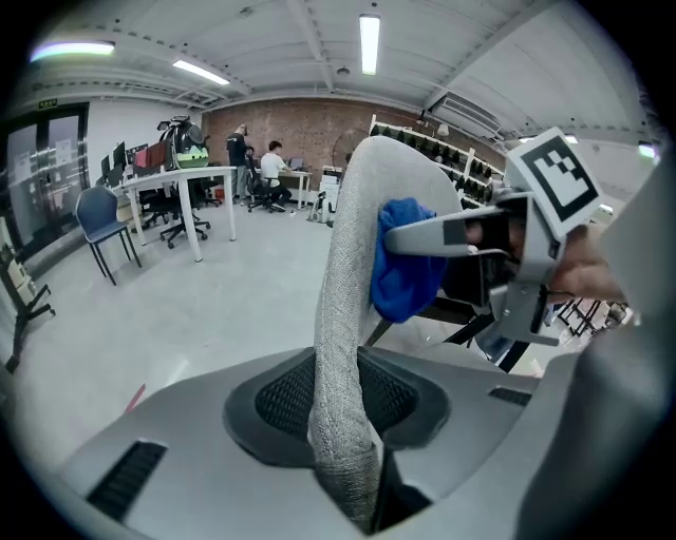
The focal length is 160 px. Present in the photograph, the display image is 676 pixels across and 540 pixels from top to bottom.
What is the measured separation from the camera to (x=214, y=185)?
268.4 cm

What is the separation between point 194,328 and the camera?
0.689 m

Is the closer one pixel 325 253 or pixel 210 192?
pixel 325 253

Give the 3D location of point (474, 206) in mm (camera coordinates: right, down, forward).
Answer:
(3043, -1415, 2646)

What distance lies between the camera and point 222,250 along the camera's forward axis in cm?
142.1

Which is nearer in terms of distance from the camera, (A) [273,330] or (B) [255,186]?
(A) [273,330]

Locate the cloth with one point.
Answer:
(407,268)

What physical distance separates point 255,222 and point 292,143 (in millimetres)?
2372

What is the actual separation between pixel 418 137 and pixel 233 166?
3665mm

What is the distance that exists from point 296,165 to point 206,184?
190.6 centimetres

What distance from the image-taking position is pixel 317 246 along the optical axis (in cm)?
181.4

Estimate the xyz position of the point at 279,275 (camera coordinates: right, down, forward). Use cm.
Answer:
(-43.9, 3.7, 123.2)

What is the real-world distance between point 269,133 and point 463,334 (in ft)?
15.553

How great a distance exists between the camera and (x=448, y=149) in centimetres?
220.5

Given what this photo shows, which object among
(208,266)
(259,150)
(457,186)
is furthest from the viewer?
(259,150)

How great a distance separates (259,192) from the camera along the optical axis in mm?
2559

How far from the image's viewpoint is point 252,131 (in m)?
2.912

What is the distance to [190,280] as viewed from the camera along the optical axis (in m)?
0.984
